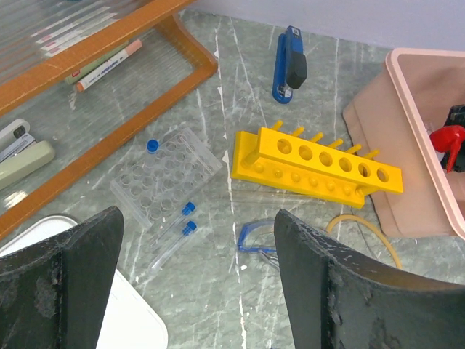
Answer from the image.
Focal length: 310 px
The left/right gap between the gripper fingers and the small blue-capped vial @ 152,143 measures 63 mm left.
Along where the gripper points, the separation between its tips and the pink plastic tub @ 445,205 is 144 mm.
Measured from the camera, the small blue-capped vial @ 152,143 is 368 mm away.
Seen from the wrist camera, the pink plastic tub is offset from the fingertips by 305 mm right.
